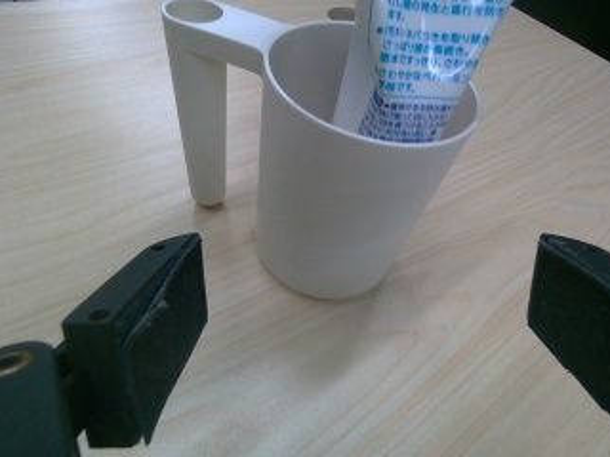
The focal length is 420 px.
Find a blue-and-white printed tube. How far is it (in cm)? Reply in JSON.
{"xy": [418, 65], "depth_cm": 11.1}
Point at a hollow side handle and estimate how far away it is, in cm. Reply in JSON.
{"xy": [201, 105], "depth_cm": 16.4}
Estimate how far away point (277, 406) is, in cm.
16.1
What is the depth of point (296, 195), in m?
0.144
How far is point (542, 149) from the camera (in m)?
0.314
